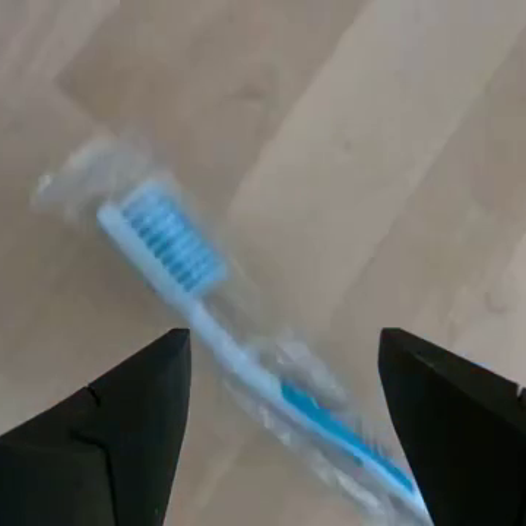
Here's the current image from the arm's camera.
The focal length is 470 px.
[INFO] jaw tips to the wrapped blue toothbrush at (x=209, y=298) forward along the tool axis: 0.018 m.
